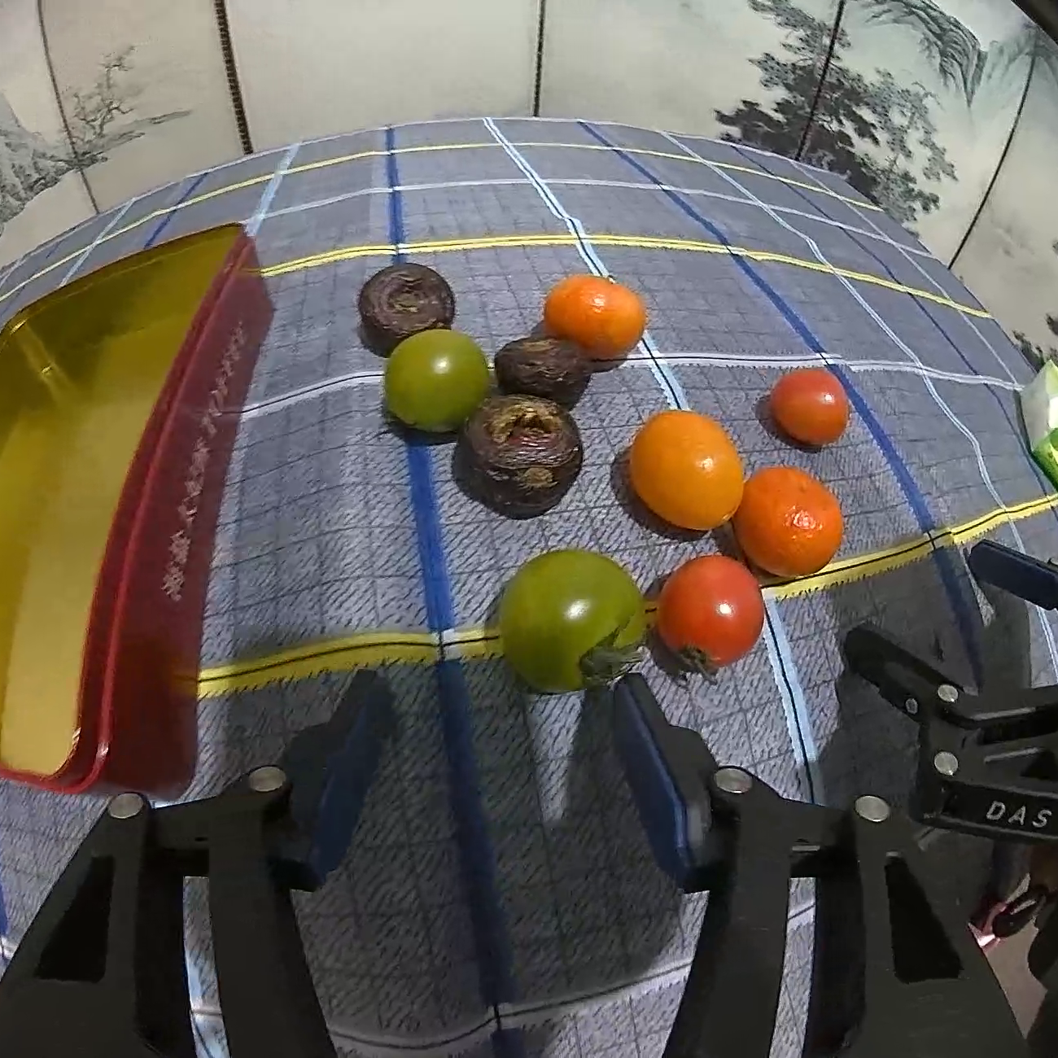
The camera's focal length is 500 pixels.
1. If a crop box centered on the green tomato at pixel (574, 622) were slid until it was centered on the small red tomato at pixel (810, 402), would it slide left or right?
right
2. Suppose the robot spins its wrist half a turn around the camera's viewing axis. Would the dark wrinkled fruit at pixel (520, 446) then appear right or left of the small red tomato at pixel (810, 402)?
right
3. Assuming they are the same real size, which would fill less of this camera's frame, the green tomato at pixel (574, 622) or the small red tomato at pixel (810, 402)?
the small red tomato
